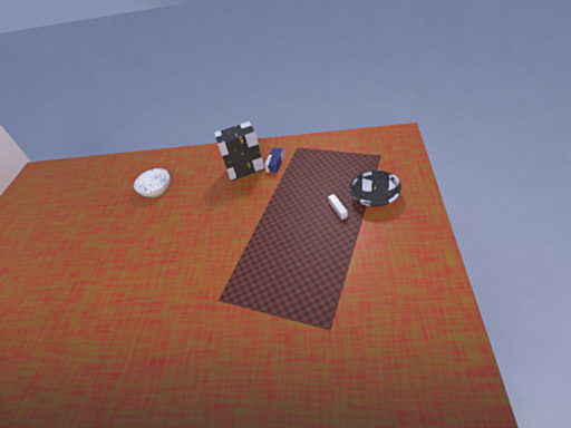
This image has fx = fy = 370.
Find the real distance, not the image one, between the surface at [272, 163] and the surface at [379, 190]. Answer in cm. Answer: 24.4 centimeters.
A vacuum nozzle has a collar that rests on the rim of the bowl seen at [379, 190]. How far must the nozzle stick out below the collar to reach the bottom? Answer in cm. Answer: 2.2 centimeters.
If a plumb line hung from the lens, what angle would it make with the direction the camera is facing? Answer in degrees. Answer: 44 degrees.
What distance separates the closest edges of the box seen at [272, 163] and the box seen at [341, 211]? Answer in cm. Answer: 15.6 centimeters.
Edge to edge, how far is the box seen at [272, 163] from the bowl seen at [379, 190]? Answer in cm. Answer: 17.9 centimeters.
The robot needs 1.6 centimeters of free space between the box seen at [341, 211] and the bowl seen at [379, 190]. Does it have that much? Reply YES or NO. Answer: YES.
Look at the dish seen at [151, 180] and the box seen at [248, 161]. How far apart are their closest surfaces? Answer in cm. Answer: 13.2 centimeters.
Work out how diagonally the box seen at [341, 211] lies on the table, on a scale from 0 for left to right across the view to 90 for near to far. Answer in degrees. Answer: 68 degrees.
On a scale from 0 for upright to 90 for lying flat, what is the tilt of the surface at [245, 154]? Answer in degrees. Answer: 0 degrees.
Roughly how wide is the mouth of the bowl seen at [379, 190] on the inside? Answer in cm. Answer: 9.0 centimeters.
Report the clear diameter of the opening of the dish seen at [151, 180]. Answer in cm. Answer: 8.0 centimeters.
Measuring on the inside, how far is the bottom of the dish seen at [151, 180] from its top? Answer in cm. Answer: 2.0 centimeters.
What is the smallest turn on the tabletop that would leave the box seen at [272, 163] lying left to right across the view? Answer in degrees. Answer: 74 degrees.
